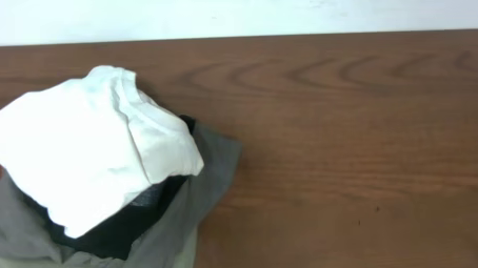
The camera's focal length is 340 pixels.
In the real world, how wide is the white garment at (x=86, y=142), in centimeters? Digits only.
17.7
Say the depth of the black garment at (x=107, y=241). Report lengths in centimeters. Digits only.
38.4
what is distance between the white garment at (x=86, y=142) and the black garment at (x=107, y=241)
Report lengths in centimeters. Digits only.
11.3
